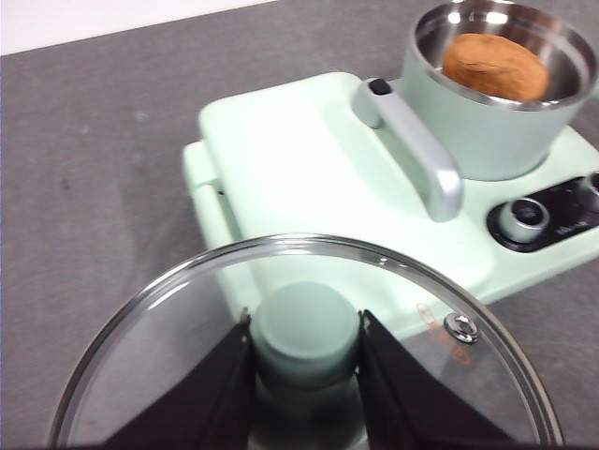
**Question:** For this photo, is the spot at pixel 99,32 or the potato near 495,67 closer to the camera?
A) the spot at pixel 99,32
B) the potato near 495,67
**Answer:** B

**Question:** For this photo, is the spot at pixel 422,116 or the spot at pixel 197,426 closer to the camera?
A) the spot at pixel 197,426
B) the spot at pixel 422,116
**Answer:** A

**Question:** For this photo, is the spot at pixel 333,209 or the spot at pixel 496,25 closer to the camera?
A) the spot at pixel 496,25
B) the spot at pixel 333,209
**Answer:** B

